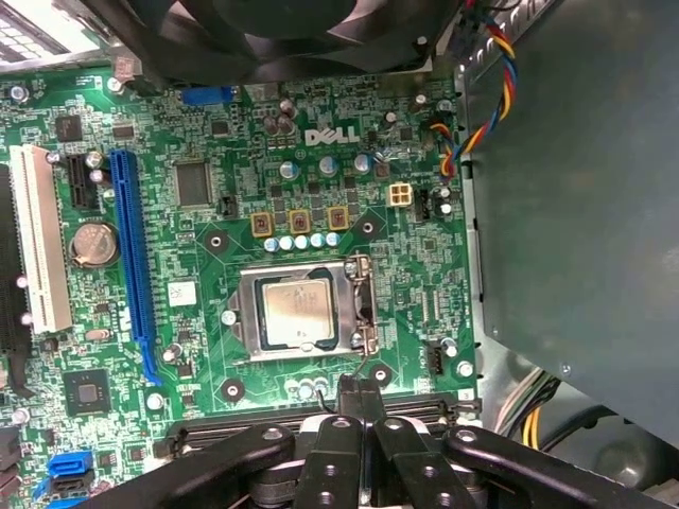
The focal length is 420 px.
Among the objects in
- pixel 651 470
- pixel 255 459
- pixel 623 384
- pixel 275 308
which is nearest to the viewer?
pixel 255 459

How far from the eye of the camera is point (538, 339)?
0.167 metres

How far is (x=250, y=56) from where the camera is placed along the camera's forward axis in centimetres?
14.7

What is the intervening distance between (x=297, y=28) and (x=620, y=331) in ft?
0.415

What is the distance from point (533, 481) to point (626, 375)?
0.052 meters

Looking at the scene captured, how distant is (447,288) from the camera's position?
0.703 feet

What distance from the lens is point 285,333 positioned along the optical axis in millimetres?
206

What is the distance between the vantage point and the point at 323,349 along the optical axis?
209 mm

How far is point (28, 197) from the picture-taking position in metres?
0.189

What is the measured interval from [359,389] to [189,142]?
0.142 metres

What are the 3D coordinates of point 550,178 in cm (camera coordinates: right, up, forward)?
(7.5, 3.0, 14.8)

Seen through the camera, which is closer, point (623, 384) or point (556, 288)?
point (623, 384)

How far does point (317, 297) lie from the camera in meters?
0.204

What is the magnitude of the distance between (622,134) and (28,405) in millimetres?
272

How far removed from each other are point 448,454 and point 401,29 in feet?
0.421

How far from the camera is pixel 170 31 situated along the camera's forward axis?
129mm

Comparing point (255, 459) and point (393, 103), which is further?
point (393, 103)

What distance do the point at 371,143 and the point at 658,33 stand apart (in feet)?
0.413

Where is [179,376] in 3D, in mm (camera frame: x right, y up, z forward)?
(-79, -58, 210)

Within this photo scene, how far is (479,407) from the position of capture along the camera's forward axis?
0.206 m

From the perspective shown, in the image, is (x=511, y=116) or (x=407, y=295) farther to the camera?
(x=407, y=295)

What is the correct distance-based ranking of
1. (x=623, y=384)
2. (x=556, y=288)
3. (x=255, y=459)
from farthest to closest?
1. (x=556, y=288)
2. (x=623, y=384)
3. (x=255, y=459)

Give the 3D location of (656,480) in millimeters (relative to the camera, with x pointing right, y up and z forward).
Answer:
(177, -121, 231)
